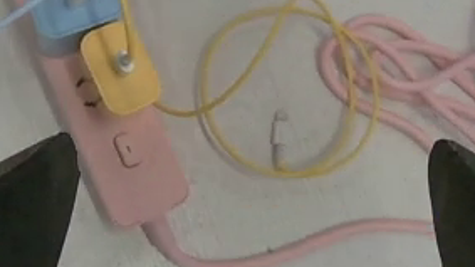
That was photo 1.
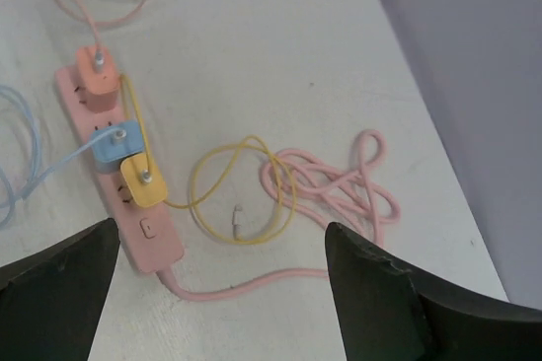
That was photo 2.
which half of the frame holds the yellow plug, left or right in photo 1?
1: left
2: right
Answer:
1
